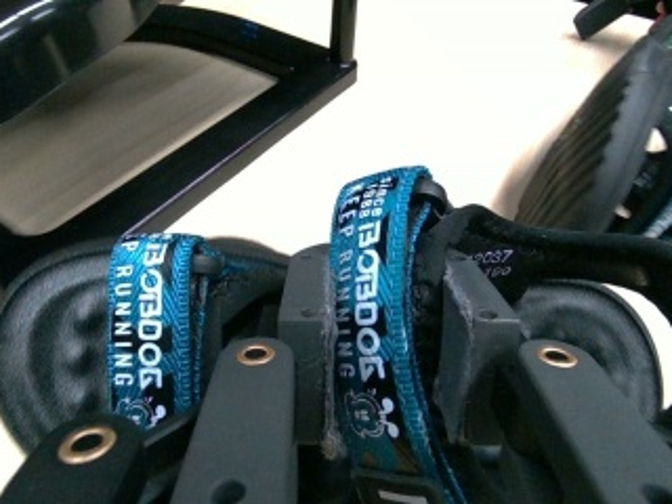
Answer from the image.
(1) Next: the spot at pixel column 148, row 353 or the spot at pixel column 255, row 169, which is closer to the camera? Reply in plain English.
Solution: Between the spot at pixel column 148, row 353 and the spot at pixel column 255, row 169, the one closer to the camera is the spot at pixel column 148, row 353.
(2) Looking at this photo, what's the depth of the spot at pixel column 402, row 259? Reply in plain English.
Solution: In camera coordinates, the spot at pixel column 402, row 259 has a depth of 3.6 in.
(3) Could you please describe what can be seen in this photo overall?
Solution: Sandals with printed fabric straps are seen up close, with the gripper's jaws around one of the straps. Another piece of footwear with a ridged sole is at the right, and part of a black frame is at the upper left.
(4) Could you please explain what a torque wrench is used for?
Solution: A torque wrench is used to tighten a bolt or nut to a chosen torque.
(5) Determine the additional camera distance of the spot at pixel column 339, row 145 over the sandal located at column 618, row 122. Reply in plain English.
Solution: The depth gap between the sandal located at column 618, row 122 and the farther spot at pixel column 339, row 145 is 4.3 in.
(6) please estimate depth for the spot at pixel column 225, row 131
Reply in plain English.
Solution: From the lens, the spot at pixel column 225, row 131 is about 10.1 in away.
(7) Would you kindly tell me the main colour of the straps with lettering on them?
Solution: Blue, with black and white
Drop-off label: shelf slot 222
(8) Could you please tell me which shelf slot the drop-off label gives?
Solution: The label gives shelf slot 222.
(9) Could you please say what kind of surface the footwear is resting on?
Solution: It is resting on a pale, smooth surface.
